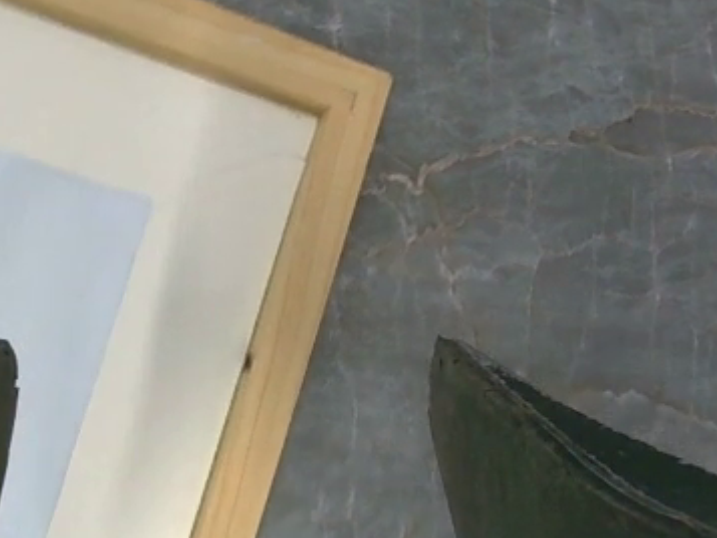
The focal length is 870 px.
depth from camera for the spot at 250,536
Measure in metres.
About 0.234 metres
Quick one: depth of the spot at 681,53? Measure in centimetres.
About 30.3 centimetres
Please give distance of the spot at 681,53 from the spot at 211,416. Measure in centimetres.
About 19.4 centimetres
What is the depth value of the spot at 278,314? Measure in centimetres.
About 23.8 centimetres
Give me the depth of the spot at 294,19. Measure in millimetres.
About 255 millimetres
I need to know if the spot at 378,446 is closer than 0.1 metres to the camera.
Nope
